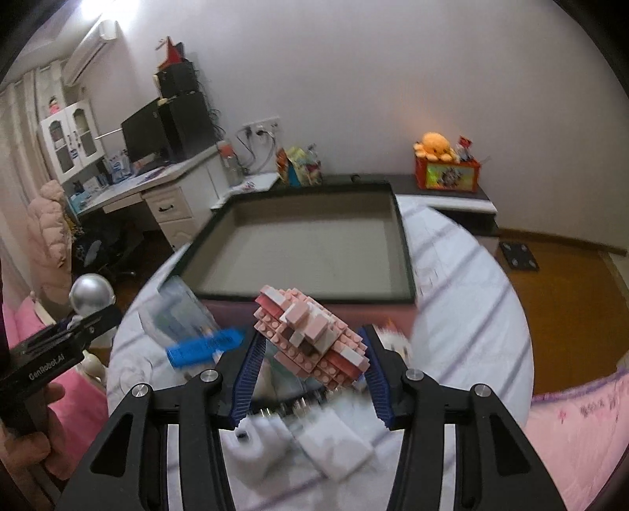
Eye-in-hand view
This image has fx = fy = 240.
the blue bar at (203, 348) or the point at (199, 256) farther away - the point at (199, 256)
the pink brick-built model at (310, 339) or the orange plush at (436, 147) farther away - the orange plush
the white block at (337, 443) or the striped bed at (471, 315) farther away - the striped bed
the point at (188, 153) or the point at (307, 403) farther away - the point at (188, 153)
the point at (262, 220) or the point at (208, 81) farther away - the point at (208, 81)
the point at (279, 383) or the point at (363, 163) farther away - the point at (363, 163)
true distance the blue bar at (203, 348) to the striped bed at (471, 315) - 26.4 cm
the point at (363, 163) to the orange plush at (436, 147) dist - 44.5 cm
